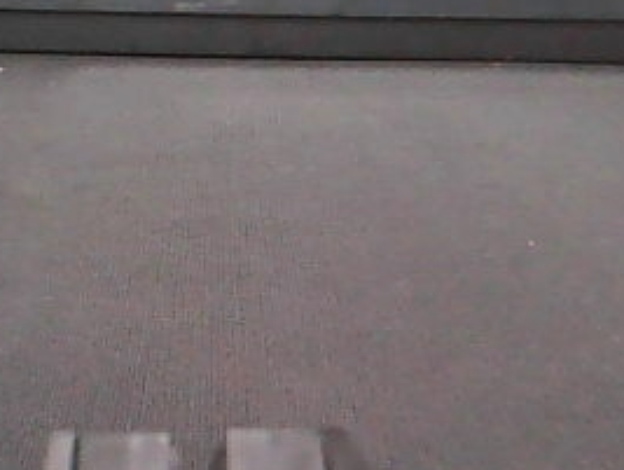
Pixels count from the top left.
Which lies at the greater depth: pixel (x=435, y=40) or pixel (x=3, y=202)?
Pixel (x=435, y=40).
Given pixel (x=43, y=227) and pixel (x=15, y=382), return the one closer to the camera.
Pixel (x=15, y=382).
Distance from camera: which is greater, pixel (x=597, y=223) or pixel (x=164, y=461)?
Pixel (x=597, y=223).
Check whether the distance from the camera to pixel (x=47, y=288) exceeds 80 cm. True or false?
False.
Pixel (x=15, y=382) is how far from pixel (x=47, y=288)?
10.1 cm.
